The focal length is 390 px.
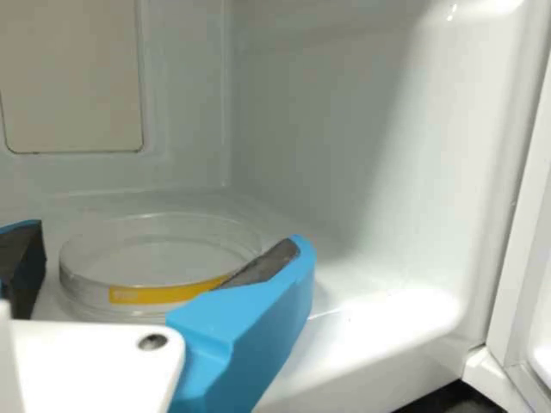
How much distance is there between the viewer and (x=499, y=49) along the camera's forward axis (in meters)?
0.150

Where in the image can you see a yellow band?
(164, 295)

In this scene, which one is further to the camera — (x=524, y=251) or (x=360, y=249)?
(x=360, y=249)

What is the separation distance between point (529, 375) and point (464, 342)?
29 mm

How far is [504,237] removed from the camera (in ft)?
0.547

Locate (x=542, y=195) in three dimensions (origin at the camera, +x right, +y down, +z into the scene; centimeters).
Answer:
(10.5, -0.4, 15.3)

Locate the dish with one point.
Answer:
(164, 249)

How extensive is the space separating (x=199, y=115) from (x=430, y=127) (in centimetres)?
23.3

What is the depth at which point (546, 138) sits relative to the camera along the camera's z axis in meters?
0.149

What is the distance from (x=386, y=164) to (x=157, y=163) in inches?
8.77

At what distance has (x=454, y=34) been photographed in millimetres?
167

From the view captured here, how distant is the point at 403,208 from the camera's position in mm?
200

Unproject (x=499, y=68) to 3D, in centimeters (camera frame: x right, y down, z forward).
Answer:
(8.7, -5.3, 15.1)

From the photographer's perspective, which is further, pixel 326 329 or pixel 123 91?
pixel 123 91

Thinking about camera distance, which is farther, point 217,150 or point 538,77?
point 217,150

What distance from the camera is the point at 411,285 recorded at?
0.640 ft

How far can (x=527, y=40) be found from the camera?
0.144 metres

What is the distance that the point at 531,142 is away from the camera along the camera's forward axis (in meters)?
0.154
